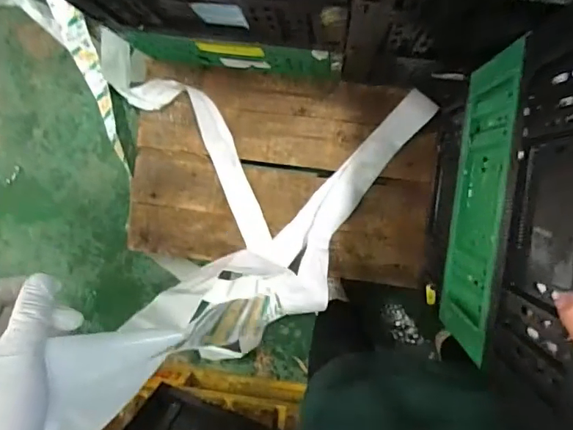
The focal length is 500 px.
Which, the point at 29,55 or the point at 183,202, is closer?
the point at 183,202

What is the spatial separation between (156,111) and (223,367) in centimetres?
62.4

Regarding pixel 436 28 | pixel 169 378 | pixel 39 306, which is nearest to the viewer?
pixel 39 306

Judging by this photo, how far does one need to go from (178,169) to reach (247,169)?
14.4 centimetres

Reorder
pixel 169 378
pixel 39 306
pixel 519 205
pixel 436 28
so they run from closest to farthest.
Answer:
pixel 39 306, pixel 519 205, pixel 436 28, pixel 169 378

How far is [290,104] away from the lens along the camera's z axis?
3.340 feet

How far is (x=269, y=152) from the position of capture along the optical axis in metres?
1.031

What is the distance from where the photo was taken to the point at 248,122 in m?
1.030

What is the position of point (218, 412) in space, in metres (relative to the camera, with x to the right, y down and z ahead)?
(-0.144, 0.415, 1.046)

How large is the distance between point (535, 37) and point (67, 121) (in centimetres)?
103.0

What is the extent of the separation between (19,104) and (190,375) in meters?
0.786

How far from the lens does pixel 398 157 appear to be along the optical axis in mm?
992

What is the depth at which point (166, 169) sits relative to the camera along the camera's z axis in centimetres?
103.3

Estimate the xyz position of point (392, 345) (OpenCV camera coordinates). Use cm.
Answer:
(26.2, 32.5, 123.2)

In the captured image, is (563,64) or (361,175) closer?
(563,64)

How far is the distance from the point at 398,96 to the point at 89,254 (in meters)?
0.824

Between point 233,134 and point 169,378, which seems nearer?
point 233,134

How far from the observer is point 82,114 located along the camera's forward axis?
1173 millimetres

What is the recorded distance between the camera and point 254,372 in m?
1.216

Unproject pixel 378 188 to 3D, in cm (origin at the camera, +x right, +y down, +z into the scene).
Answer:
(18.7, -5.4, 100.7)

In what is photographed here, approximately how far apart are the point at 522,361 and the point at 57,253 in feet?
3.566

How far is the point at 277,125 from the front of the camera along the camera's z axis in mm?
1026

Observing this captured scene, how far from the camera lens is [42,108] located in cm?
120.9
